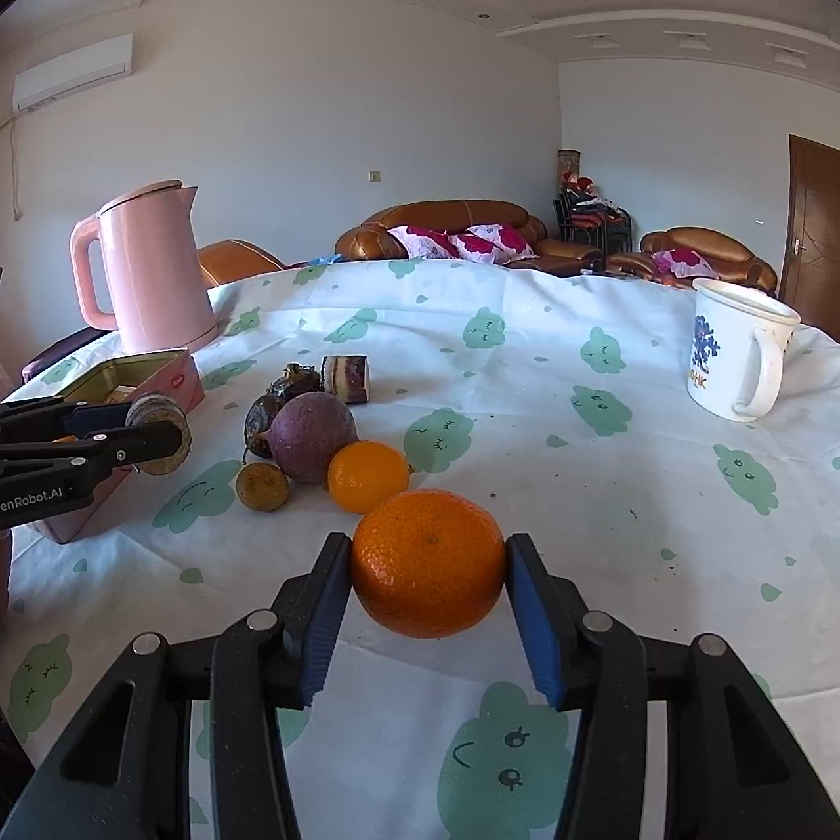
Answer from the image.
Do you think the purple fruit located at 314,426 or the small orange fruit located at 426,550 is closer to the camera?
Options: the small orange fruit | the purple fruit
the small orange fruit
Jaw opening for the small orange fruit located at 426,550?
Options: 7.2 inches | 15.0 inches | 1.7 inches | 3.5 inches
1.7 inches
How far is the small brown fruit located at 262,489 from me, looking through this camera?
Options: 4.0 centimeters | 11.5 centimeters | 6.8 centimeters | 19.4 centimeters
19.4 centimeters
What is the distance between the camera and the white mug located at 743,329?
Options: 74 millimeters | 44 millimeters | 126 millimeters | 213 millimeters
213 millimeters
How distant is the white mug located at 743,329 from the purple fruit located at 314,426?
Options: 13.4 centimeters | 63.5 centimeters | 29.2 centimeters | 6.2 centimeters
29.2 centimeters
